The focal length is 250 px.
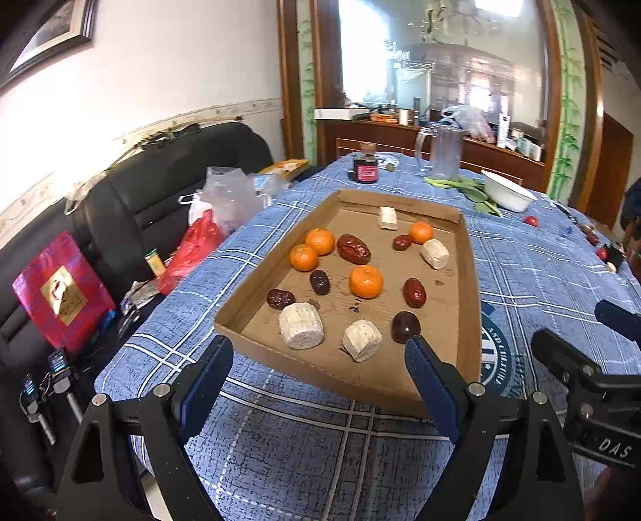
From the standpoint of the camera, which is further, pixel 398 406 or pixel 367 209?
pixel 367 209

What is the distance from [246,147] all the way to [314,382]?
131.3 centimetres

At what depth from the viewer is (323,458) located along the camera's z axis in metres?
0.123

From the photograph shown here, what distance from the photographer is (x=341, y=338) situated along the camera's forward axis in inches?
8.11

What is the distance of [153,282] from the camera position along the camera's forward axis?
743mm

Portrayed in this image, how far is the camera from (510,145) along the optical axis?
0.752 metres

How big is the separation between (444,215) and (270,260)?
266 millimetres

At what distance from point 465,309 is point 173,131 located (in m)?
1.388

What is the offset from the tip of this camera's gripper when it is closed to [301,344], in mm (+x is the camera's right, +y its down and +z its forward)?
(-14, 25, 62)

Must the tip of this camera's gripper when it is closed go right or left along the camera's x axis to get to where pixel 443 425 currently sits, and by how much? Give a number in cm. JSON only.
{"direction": "right", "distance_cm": 4.1}

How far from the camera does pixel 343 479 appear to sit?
4.33 inches

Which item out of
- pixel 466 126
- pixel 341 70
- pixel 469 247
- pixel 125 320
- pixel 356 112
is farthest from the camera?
pixel 341 70

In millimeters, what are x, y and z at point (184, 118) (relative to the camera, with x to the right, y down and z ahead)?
(-725, -816, 990)

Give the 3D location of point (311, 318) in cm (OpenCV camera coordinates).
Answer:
(-0.6, 3.8, 19.1)

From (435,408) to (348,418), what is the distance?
0.100 m

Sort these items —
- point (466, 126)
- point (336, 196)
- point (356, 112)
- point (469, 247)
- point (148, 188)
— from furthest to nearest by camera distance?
point (356, 112)
point (466, 126)
point (148, 188)
point (336, 196)
point (469, 247)

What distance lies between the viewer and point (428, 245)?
0.274 m

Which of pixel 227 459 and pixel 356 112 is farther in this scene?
pixel 356 112

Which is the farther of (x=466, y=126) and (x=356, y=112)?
(x=356, y=112)

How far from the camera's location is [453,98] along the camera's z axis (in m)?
2.601

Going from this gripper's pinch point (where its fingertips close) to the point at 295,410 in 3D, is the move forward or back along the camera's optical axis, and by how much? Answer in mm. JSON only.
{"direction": "forward", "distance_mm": 25}

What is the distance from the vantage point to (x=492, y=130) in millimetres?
777

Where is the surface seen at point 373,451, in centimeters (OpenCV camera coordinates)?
(3.5, 12.0, 12.7)

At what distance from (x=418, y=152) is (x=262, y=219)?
39.4cm

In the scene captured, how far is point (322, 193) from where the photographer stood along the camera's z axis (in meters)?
0.445

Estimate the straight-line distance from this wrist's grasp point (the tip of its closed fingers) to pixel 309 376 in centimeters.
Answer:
5.1

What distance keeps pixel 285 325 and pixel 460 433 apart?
0.153 m
